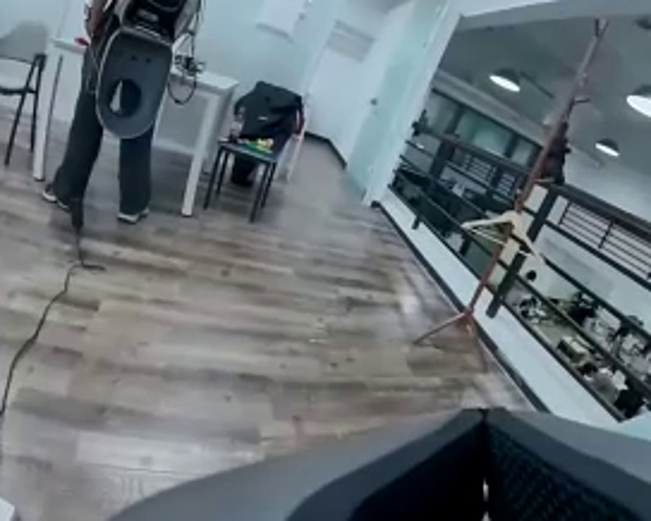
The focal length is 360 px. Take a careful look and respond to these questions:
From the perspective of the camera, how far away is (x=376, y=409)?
1253 millimetres

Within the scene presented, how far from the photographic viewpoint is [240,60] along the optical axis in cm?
286.5

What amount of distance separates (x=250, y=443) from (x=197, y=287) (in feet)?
2.53

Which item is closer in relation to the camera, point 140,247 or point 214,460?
point 214,460

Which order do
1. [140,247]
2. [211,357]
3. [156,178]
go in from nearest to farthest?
1. [211,357]
2. [140,247]
3. [156,178]

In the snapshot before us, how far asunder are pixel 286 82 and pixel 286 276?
6.225ft

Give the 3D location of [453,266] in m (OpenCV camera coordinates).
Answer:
(0.887, 0.051, 2.477)

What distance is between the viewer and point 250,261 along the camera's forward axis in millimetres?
1967

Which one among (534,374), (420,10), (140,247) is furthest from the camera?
(420,10)

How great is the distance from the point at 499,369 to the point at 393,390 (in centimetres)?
63.2

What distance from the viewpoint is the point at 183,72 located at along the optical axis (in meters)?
1.86

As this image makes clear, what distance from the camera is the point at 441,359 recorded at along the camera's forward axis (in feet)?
5.25

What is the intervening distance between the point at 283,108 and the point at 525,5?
6.295 ft

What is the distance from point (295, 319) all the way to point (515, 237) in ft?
3.35

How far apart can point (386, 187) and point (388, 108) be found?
2.713 feet

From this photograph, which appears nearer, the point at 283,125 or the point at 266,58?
the point at 283,125

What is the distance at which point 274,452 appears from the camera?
102.5 centimetres

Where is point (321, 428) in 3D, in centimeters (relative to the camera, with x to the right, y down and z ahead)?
(-3.4, 52.1, 113.4)

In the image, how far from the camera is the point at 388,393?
1337 millimetres

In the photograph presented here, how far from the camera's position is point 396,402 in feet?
4.26

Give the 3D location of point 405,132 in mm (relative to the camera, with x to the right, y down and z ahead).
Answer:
(715, -1240, 3352)

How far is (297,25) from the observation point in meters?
2.81
